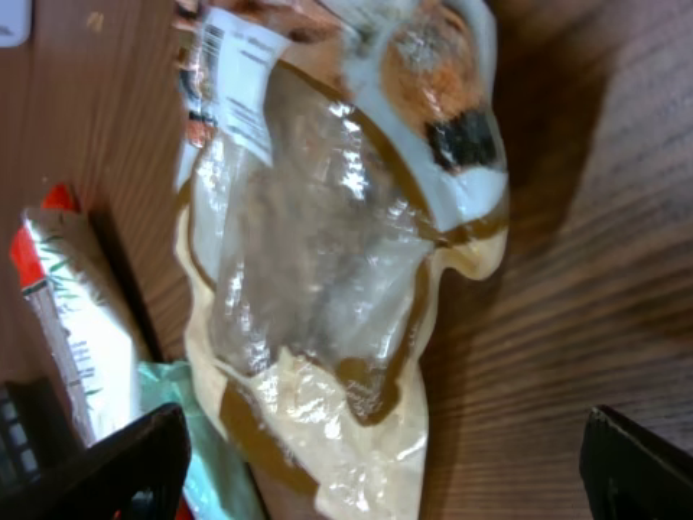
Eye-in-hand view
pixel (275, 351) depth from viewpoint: 165 millimeters
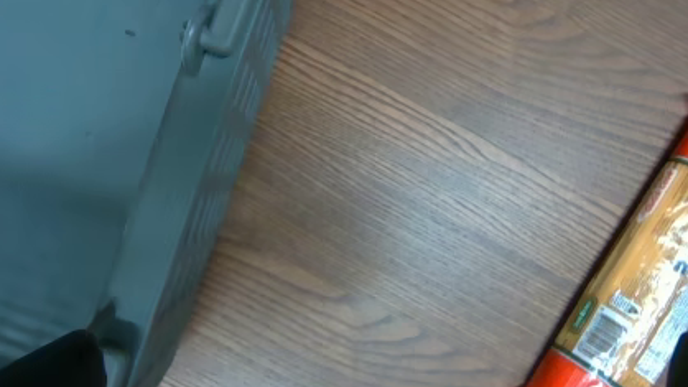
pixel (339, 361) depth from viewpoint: 432 millimeters
